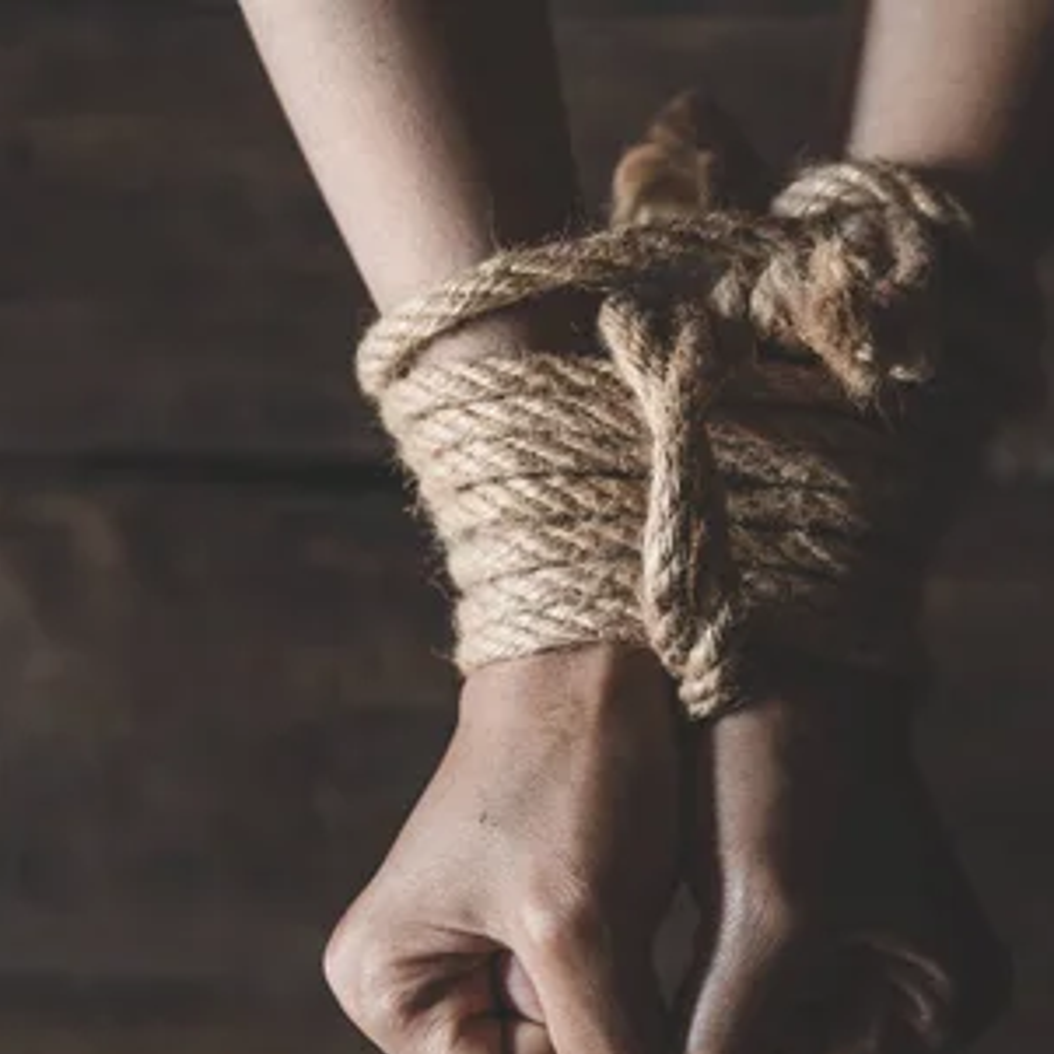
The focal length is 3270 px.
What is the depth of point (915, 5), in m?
0.824
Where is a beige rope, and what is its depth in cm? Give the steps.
Location: (709, 421)
Edges: (435, 527), (1024, 288)
Apparent size = sqrt((1024 - 435)^2 + (527 - 288)^2) = 636 px
Real size: about 16.0 cm
Depth = focal length * real size / apparent size = 3270 * 16.0 / 636 = 82.3 cm
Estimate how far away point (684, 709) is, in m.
0.827
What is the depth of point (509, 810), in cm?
82.1
